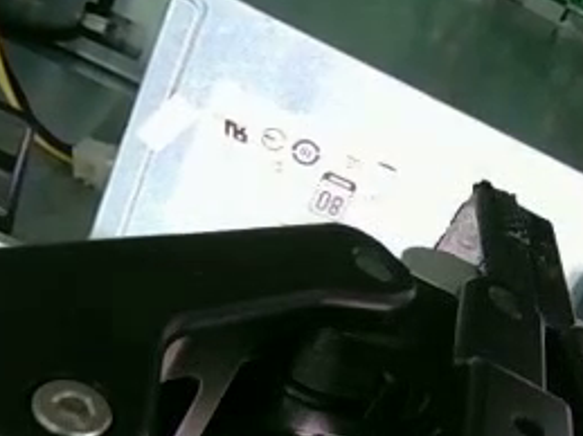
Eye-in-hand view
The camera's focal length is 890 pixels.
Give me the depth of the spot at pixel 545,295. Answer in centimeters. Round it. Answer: 13 cm
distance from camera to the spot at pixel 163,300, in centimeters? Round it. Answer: 9 cm
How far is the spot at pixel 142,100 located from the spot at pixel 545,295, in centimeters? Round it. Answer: 12 cm
